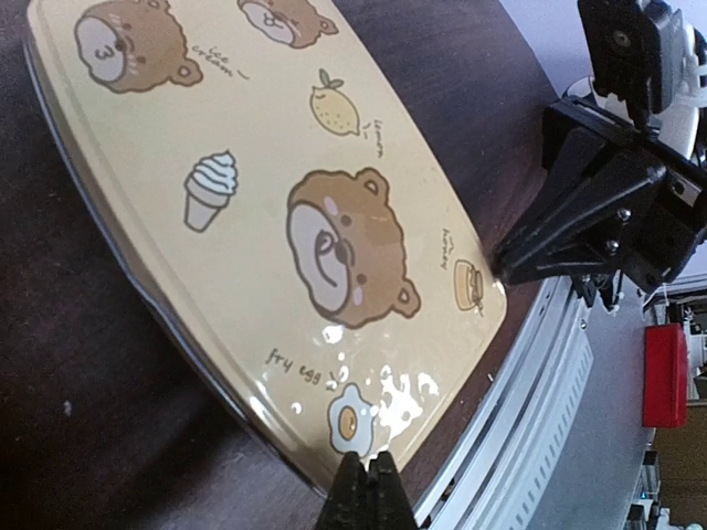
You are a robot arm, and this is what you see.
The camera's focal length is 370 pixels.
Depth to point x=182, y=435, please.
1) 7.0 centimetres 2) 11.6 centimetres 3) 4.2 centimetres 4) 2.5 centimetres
2
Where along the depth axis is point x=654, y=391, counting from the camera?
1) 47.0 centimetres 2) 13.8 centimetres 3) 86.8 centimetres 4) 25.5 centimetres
1
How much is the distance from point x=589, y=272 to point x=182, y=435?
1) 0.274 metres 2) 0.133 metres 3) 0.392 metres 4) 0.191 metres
4
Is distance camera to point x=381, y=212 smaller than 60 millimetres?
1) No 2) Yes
1
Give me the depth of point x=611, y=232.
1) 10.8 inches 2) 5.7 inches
2
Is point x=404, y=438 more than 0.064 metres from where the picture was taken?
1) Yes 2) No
1
